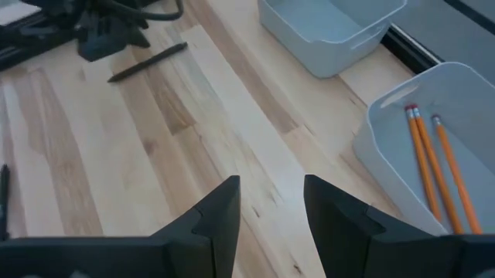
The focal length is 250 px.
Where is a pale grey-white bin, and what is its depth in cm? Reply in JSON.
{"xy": [330, 31], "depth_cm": 41.6}
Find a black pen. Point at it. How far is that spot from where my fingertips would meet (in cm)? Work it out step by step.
Where the fingertips would meet: at (273, 183), depth ≈ 10.9 cm
Black pen: at (181, 46), depth ≈ 42.9 cm
Ahead = object depth - fingertip depth = 42.9 - 10.9 = 32.0 cm
Right of the fingertips ≈ -12.7 cm
Down from the fingertips ≈ -18.0 cm
Distance = √(ahead² + right² + down²) = √(32.0² + (-12.7)² + (-18.0)²) = 38.8 cm
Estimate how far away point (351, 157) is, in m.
0.329
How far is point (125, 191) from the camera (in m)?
0.335
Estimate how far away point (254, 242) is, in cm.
29.6
